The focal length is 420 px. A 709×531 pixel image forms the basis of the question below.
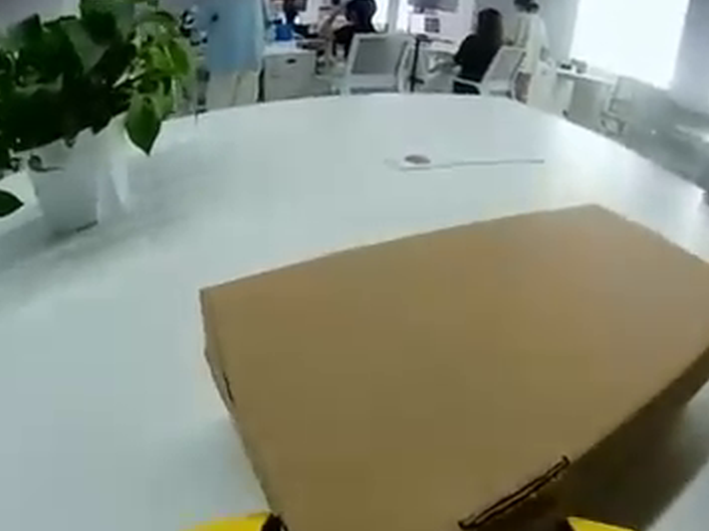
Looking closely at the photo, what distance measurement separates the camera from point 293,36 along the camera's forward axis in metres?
4.827

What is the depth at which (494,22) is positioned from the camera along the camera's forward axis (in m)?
2.525

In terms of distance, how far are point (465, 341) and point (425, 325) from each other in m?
0.017

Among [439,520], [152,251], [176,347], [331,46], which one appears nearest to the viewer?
[439,520]

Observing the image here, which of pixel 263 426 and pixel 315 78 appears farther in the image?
pixel 315 78

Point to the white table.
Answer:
(4, 406)

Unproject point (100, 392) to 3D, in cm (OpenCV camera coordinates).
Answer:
(-18.8, 8.2, 25.4)

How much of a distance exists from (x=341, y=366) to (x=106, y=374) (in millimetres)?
232

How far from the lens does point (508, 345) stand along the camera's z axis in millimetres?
139

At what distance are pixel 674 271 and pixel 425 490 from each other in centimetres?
20.9

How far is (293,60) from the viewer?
280.0cm

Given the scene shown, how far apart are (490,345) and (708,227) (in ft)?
2.192

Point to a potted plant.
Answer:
(64, 108)

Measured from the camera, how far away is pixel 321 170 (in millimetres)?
587

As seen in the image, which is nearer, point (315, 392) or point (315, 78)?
point (315, 392)

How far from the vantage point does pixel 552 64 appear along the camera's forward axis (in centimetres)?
359.1

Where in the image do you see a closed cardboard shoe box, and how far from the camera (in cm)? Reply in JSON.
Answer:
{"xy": [463, 345], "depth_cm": 14.0}

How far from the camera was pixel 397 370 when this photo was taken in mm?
132

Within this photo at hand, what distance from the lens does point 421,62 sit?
11.368ft

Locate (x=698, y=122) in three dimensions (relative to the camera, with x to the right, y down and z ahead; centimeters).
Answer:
(323.7, -159.5, 292.9)
